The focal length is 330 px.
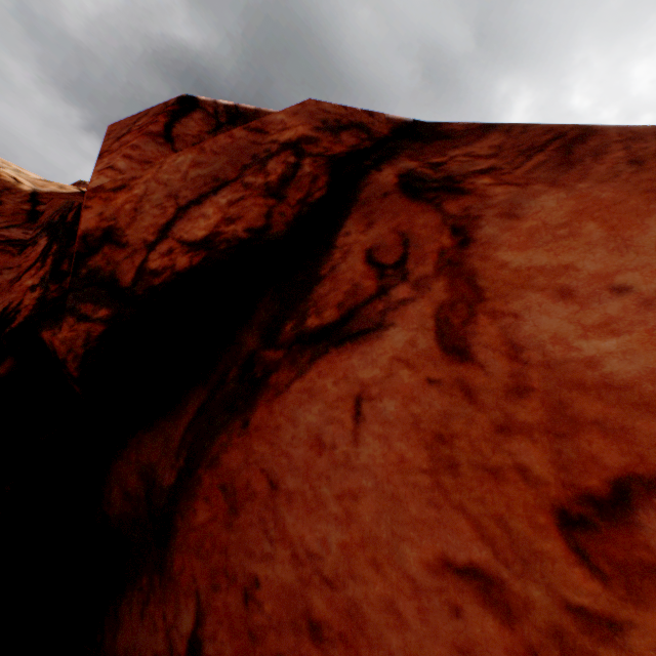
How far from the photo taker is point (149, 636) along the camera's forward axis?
3.93 meters

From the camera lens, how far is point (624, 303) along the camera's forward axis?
2.68 metres

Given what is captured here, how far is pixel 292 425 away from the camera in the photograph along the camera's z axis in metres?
3.81

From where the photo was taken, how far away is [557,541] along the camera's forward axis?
88.7 inches

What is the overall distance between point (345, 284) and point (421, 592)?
125 inches

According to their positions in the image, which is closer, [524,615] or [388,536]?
[524,615]

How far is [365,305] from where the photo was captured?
393cm

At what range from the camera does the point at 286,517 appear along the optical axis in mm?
3389

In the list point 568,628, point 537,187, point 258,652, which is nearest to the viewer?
point 568,628

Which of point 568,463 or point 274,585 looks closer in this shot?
point 568,463

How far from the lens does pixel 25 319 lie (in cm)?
545

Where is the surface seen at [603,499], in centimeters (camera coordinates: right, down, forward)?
(186, 116, 222)

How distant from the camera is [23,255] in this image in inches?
266

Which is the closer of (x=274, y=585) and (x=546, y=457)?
(x=546, y=457)

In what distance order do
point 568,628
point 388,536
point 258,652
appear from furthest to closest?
1. point 258,652
2. point 388,536
3. point 568,628

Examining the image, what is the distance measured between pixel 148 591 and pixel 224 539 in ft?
5.38

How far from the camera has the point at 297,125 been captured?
189 inches

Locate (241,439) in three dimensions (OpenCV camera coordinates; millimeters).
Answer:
(-1104, 1417, 4180)

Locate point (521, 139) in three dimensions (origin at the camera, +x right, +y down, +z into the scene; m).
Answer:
(2.40, -2.34, 4.08)

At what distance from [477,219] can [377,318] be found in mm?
1524

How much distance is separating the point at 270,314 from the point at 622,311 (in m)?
3.93

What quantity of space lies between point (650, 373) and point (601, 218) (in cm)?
155

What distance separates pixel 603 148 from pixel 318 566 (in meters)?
5.20
